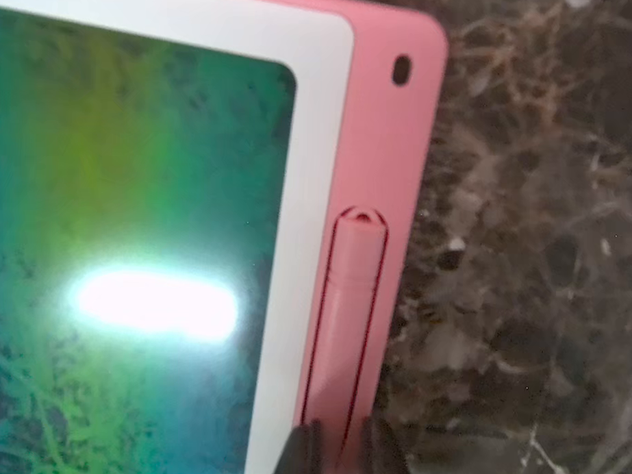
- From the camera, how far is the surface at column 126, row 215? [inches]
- 3.4 inches
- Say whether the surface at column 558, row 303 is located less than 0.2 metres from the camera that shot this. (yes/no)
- yes
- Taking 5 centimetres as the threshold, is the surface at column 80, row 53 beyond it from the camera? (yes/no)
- yes
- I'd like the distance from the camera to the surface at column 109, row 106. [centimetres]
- 8.0 centimetres
